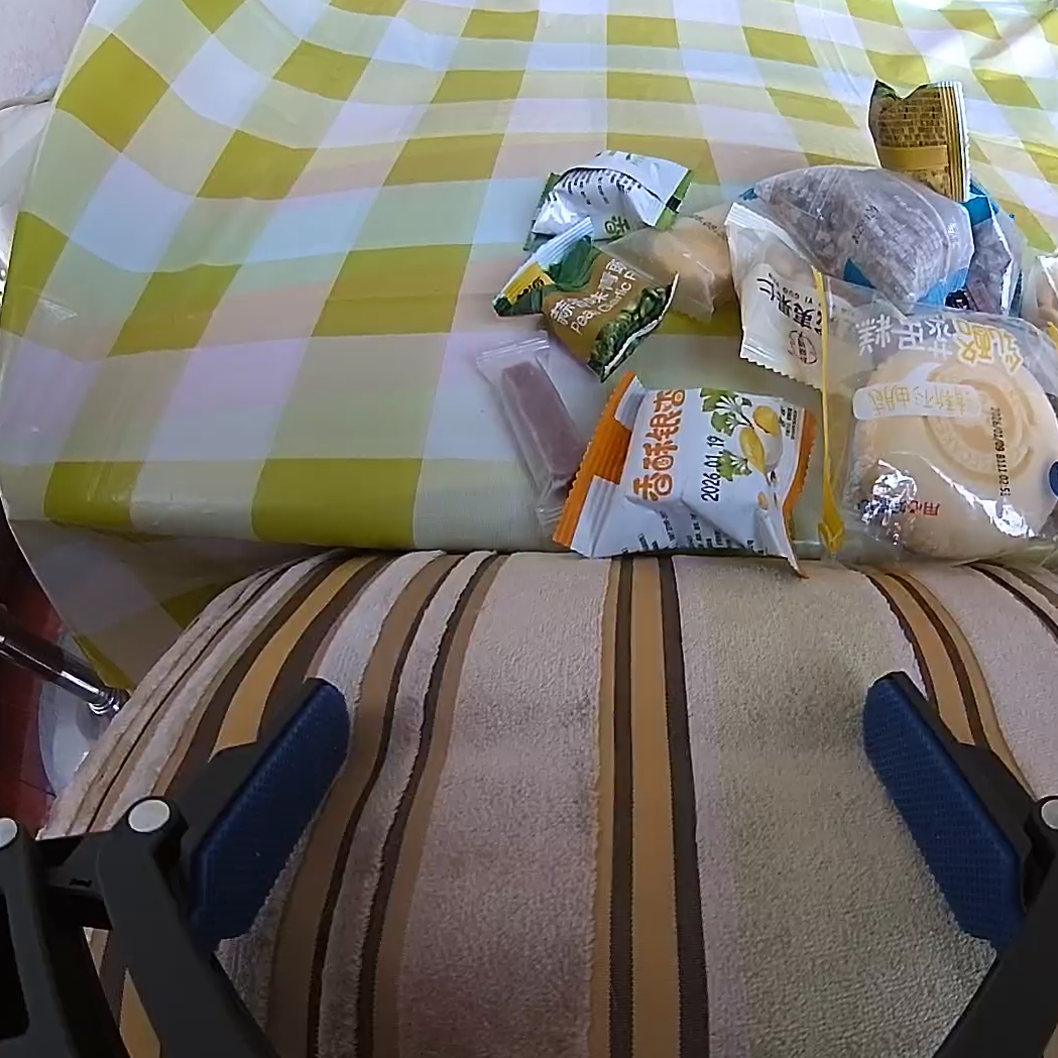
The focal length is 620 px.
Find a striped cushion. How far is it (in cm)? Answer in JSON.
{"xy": [606, 865], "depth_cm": 8.6}
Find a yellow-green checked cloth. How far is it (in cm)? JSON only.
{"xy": [315, 115], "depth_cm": 29.8}
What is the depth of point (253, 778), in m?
0.074
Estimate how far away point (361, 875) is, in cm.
8.3
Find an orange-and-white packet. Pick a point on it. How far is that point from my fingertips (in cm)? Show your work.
Where the fingertips would meet: at (606, 673), depth ≈ 13.1 cm
Orange-and-white packet: at (680, 470), depth ≈ 15.5 cm
Ahead = object depth − fingertip depth = 15.5 − 13.1 = 2.4 cm
Right of the fingertips ≈ 1.9 cm
Down from the fingertips ≈ -4.5 cm
Straight-line distance = √(ahead² + right² + down²) = √(2.4² + 1.9² + (-4.5)²) = 5.4 cm
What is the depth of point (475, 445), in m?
0.190
